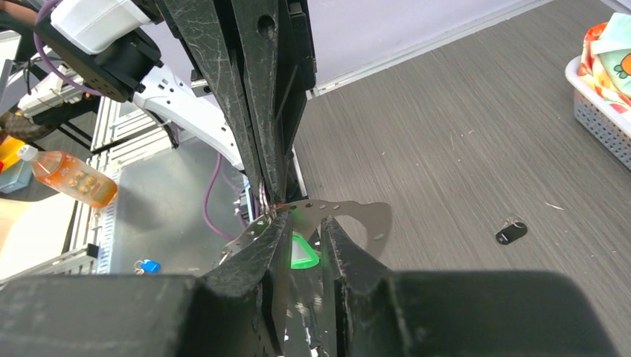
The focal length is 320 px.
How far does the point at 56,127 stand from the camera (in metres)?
1.380

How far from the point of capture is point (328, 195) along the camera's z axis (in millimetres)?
627

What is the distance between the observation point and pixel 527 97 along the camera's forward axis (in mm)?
604

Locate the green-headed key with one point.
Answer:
(301,255)

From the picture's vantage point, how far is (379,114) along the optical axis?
68.7cm

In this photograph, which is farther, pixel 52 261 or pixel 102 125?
pixel 102 125

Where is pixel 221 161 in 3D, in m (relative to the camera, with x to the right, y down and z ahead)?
(-0.211, -0.049, 0.752)

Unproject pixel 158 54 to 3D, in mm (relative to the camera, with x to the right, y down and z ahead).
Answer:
(-217, -182, 454)

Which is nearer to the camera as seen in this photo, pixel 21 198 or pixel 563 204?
pixel 563 204

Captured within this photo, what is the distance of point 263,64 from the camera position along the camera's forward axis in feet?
0.466

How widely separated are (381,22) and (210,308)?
0.826m

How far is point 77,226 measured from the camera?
0.788m

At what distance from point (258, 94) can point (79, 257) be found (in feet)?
2.534

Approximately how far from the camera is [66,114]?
1.260m

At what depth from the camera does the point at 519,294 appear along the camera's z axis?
0.109 ft

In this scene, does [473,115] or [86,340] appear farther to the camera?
[473,115]

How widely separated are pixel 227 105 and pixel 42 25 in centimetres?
37.1

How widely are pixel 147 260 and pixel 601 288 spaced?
0.770 meters
